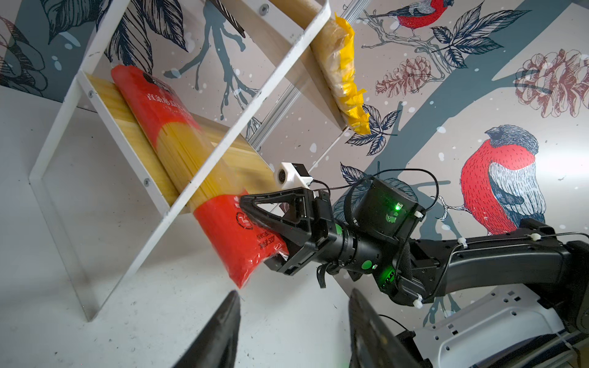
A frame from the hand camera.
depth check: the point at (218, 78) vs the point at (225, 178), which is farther point at (218, 78)
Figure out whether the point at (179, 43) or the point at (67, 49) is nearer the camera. point at (67, 49)
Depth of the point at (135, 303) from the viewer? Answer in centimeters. 25.8
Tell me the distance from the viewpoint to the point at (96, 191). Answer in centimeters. 32.5
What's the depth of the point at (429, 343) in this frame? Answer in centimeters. 34.2
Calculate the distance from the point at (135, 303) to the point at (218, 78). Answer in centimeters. 58.2
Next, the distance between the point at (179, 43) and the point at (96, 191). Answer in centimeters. 38.3
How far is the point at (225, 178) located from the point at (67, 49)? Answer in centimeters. 45.0
